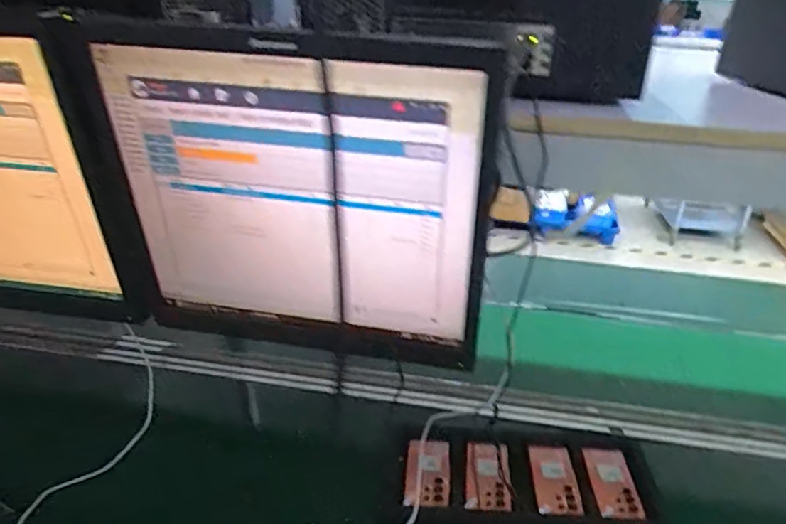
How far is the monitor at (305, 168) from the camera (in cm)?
54.7
